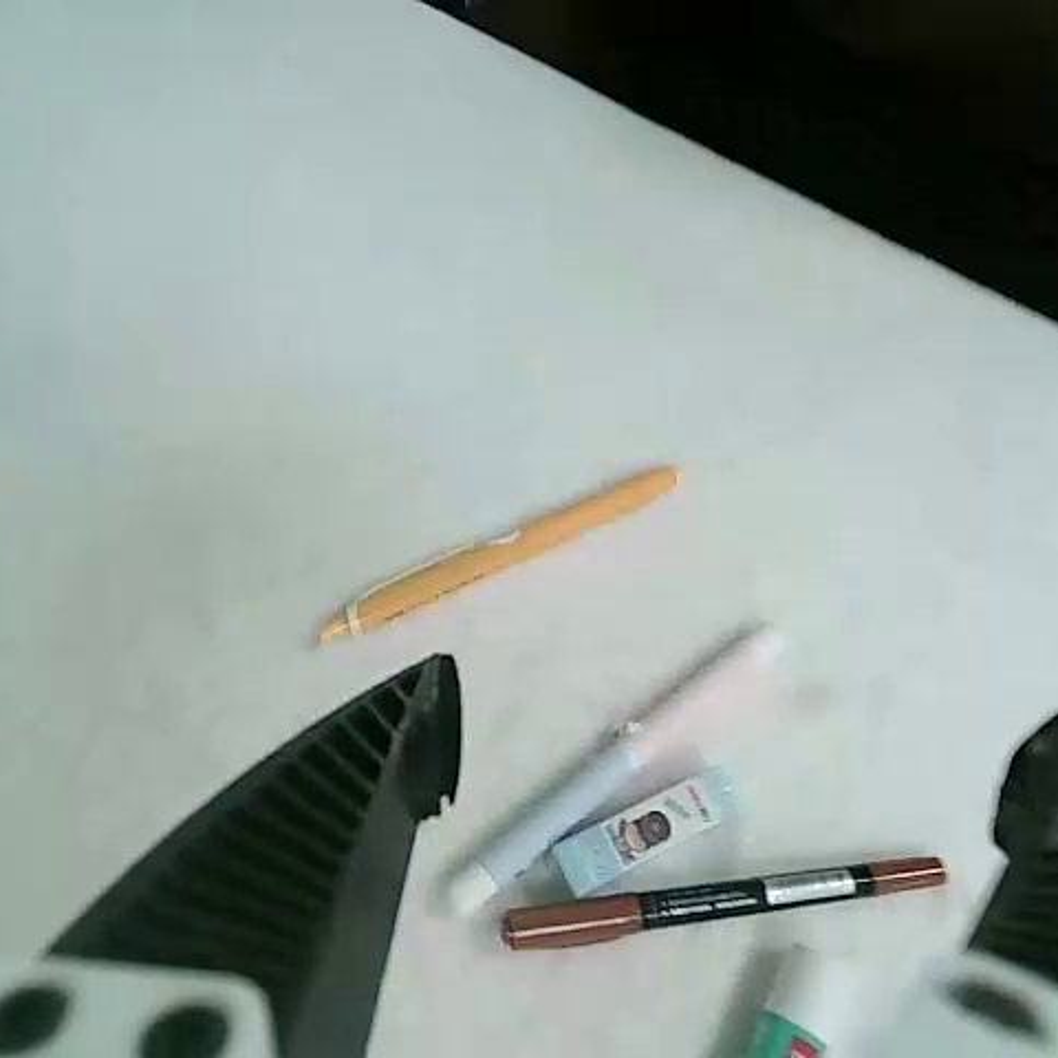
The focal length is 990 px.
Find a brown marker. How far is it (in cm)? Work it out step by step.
Position in the image: (728, 895)
Endpoints: (501, 933), (946, 870)
Apparent size = sqrt((946 - 501)^2 + (933 - 870)^2) = 449 px
Real size ≈ 13.7 cm
Distance = focal length * real size / apparent size = 990 * 13.7 / 449 = 30.2 cm
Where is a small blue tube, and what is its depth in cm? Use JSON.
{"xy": [642, 834], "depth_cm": 30.6}
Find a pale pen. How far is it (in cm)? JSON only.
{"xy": [620, 761], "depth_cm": 31.5}
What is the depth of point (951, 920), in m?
0.31
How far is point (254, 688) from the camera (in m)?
0.32
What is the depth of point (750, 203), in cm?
41.3
